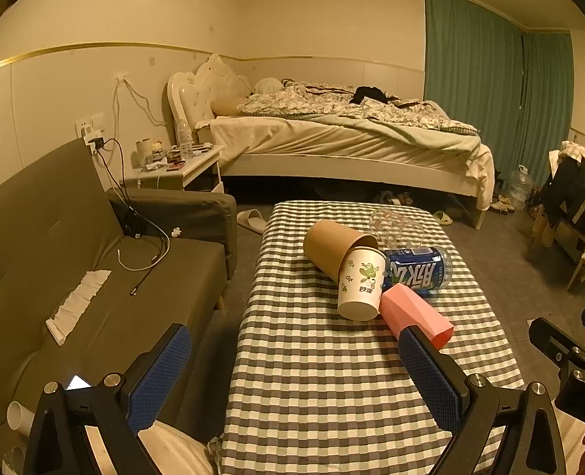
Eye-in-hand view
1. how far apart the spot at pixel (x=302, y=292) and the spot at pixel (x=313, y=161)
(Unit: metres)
They're about 1.17m apart.
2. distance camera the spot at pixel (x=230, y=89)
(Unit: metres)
The camera is 1.90m from the spot at pixel (x=230, y=89).
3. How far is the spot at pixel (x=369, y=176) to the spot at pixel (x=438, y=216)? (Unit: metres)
I get 0.61m.
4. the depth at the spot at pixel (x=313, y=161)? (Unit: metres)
It's 1.41m away.
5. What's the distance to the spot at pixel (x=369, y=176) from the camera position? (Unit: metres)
Roughly 1.41m from the viewpoint.
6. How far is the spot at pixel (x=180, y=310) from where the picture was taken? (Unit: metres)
Looks like 0.58m.
